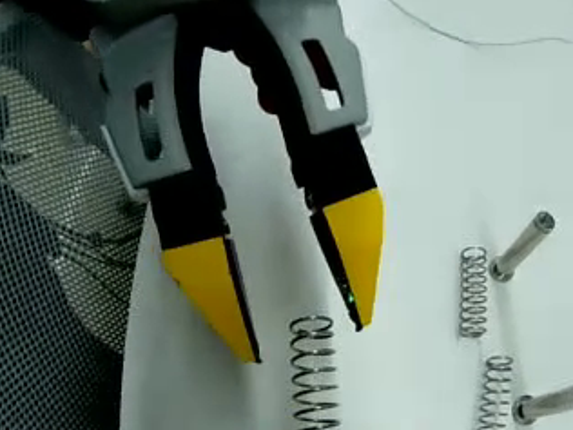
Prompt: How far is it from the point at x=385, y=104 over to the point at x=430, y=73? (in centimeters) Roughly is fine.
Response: Around 7 centimeters, point to point.

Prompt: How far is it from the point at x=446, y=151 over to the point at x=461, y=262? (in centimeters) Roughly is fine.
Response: Around 9 centimeters, point to point.

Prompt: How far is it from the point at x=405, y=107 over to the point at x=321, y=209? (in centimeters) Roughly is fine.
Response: Around 21 centimeters, point to point.

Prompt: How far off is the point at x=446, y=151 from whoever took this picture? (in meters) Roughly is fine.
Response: 0.26 meters, roughly.

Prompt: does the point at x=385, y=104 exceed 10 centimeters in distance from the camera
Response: yep

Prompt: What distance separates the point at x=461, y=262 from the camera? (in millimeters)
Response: The camera is 211 millimeters from the point at x=461, y=262.

